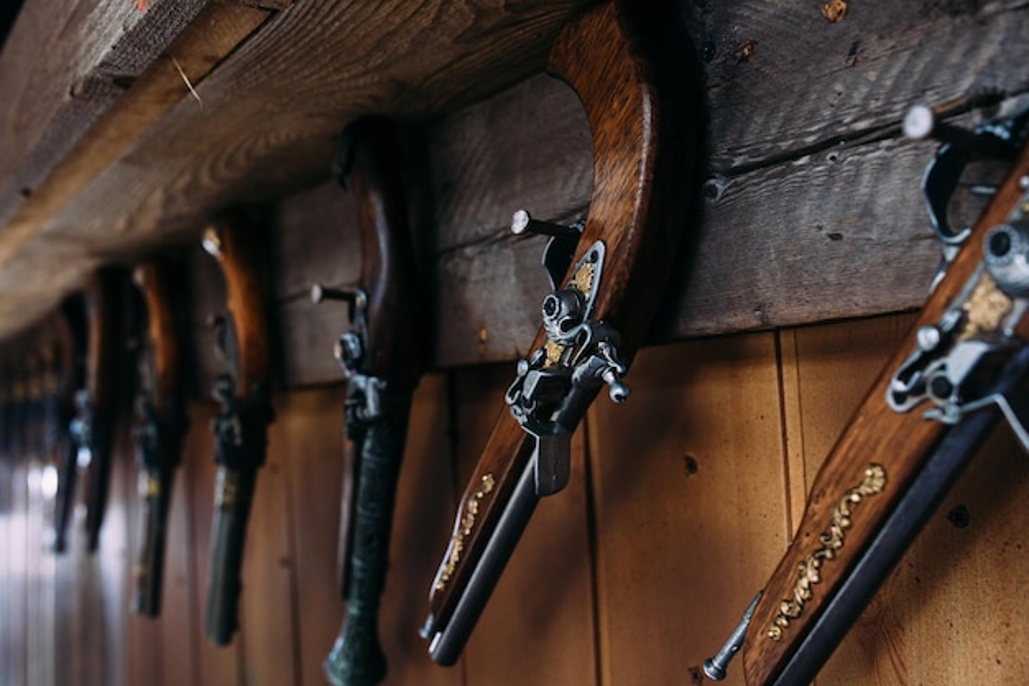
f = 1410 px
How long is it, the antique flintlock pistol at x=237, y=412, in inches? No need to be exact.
12 inches end to end.
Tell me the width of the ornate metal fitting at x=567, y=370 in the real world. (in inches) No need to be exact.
Close to 2 inches.
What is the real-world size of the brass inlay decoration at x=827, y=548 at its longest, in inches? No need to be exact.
I'd say 3 inches.
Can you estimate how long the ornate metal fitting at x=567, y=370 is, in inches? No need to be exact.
I make the ornate metal fitting at x=567, y=370 about 5 inches.
